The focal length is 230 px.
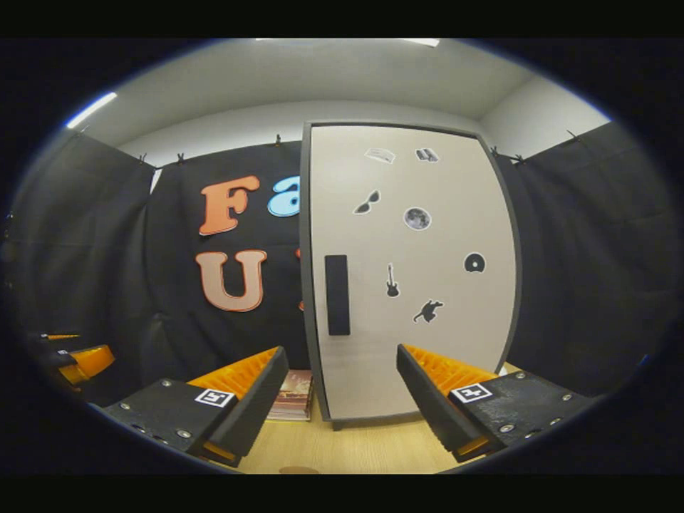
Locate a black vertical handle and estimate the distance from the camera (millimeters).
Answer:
(337, 294), 330 millimeters

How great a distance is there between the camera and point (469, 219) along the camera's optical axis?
1.146 ft

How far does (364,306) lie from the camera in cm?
33.6

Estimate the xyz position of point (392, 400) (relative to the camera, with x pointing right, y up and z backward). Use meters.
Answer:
(0.096, -0.298, -0.329)

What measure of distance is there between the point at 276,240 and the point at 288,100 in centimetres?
177.8

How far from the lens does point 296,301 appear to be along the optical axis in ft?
2.91

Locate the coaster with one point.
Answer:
[298, 469]

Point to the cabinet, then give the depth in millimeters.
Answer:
(407, 284), 339 millimeters

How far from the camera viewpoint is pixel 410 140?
377 millimetres

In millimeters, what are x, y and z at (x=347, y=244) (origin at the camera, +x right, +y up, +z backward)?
(8, 20, -346)

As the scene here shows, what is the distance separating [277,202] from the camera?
3.107ft

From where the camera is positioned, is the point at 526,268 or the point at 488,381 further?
the point at 526,268

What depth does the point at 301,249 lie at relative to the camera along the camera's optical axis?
13.51 inches

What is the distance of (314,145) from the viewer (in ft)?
1.23

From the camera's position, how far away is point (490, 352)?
0.33m

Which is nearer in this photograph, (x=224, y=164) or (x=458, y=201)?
(x=458, y=201)

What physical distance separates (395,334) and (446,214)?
24.1 cm

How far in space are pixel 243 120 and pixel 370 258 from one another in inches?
77.47

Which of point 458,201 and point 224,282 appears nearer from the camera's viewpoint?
point 458,201

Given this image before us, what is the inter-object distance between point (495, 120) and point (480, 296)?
2395 mm
